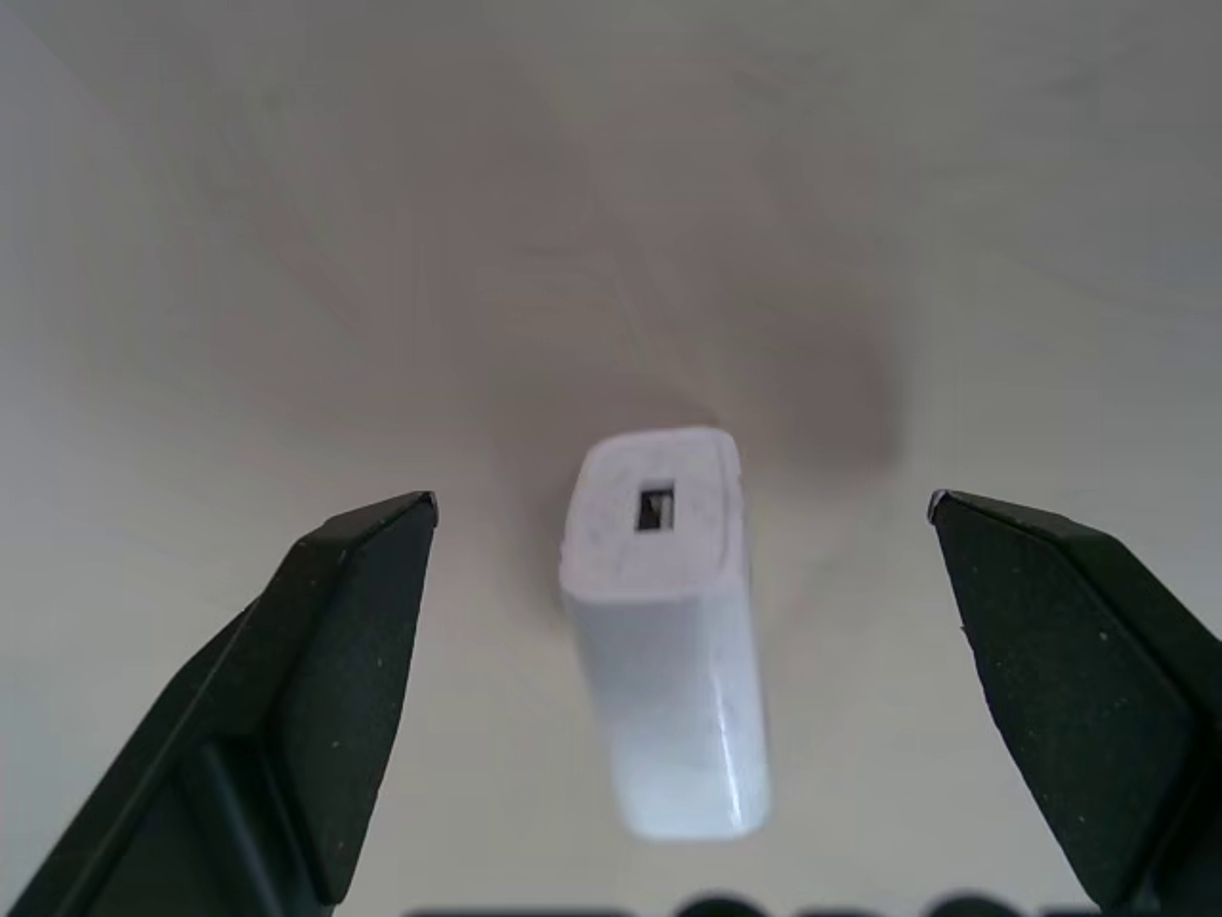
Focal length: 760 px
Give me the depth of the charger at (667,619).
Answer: Roughly 0.095 m
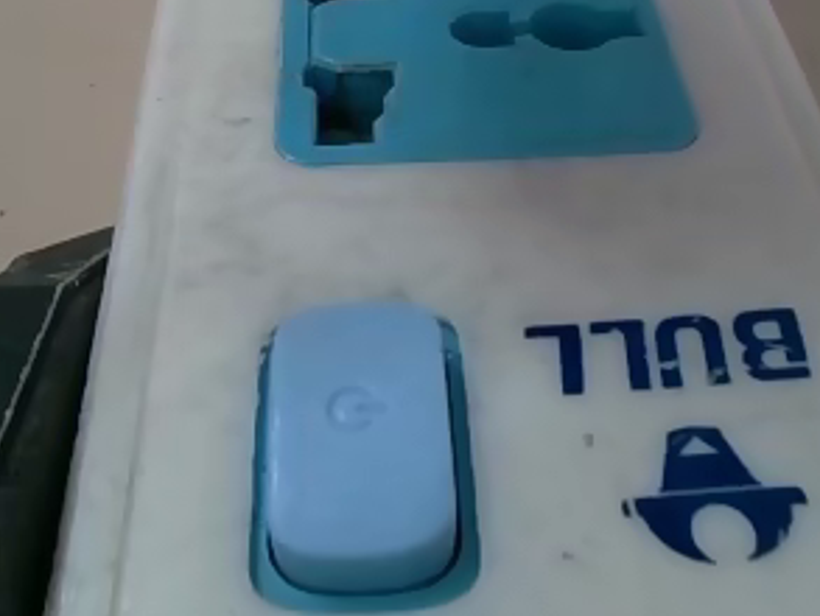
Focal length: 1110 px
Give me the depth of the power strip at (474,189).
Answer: Roughly 0.077 m
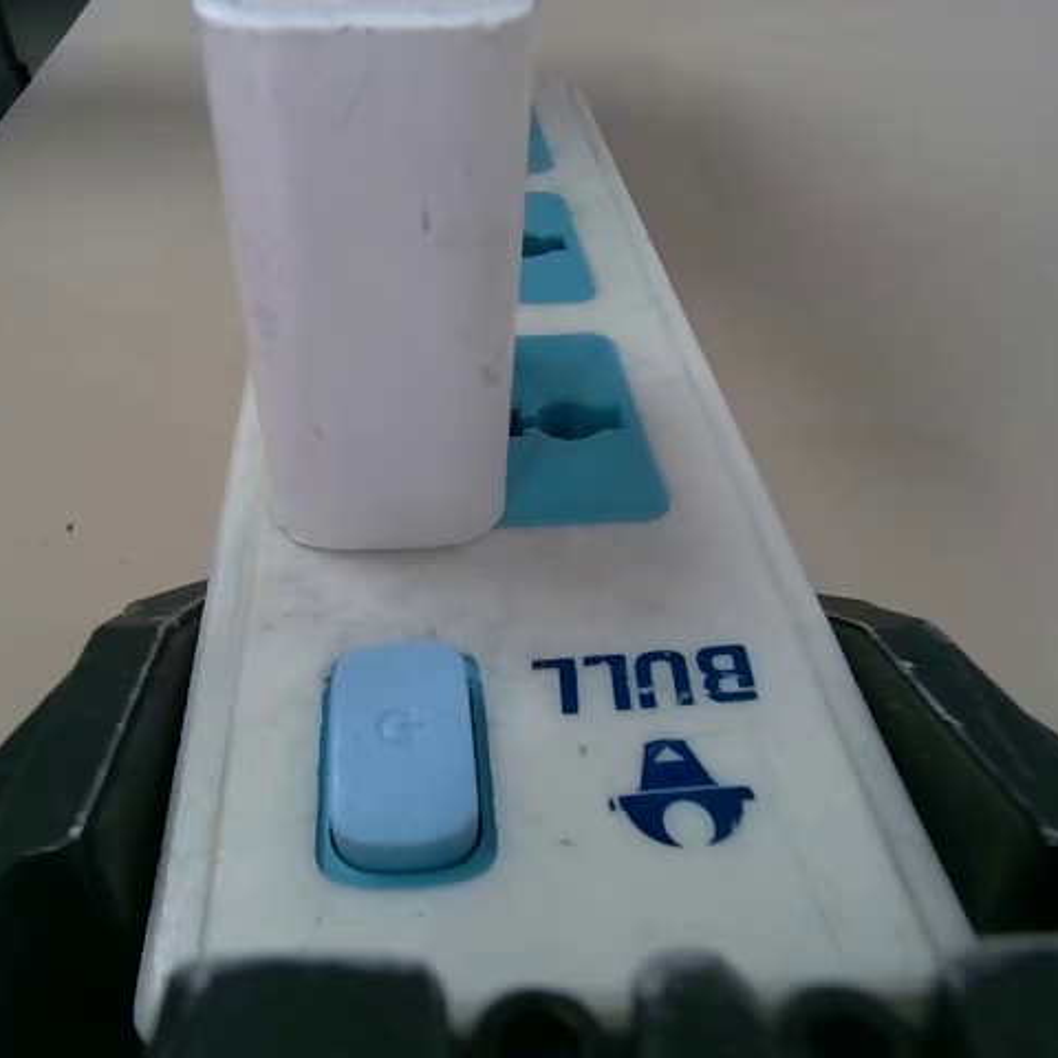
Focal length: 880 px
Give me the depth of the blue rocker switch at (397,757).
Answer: Roughly 0.065 m
